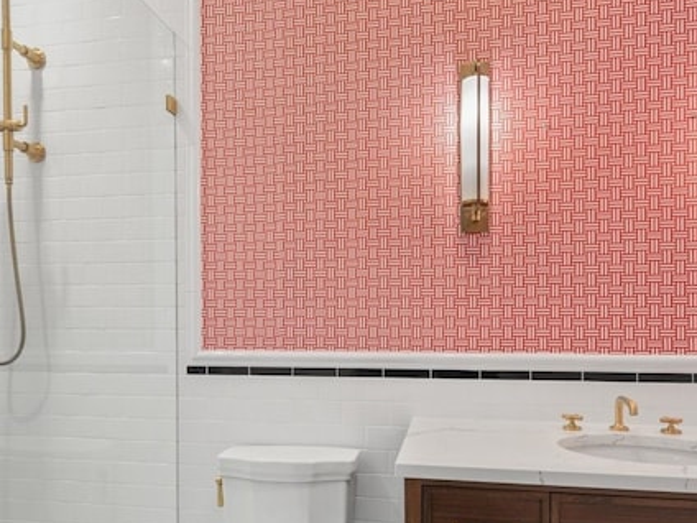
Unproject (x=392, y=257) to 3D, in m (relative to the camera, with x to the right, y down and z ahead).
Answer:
(0.13, -0.01, 2.22)

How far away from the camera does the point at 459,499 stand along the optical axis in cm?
164

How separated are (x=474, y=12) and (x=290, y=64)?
58 centimetres

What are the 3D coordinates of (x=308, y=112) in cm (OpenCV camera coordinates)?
(-13, -46, 226)

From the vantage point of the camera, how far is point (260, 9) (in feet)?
7.51

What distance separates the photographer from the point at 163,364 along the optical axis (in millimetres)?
2311

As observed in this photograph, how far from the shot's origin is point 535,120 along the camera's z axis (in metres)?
2.13

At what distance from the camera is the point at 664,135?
206 cm

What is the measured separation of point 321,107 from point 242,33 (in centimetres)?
36

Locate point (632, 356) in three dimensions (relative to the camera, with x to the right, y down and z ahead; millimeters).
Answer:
(789, 261, 2079)

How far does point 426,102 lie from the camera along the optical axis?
86.4 inches

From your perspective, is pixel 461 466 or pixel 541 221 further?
pixel 541 221

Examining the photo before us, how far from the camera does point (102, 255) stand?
2.07 m

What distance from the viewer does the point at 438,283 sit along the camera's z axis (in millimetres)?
2192

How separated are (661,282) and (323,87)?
3.73ft

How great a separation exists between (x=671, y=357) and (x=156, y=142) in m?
1.62

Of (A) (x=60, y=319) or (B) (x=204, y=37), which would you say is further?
(B) (x=204, y=37)

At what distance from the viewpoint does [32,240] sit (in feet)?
5.87

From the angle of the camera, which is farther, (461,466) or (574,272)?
(574,272)

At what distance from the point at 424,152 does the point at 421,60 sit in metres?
0.28

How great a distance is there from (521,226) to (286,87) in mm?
833
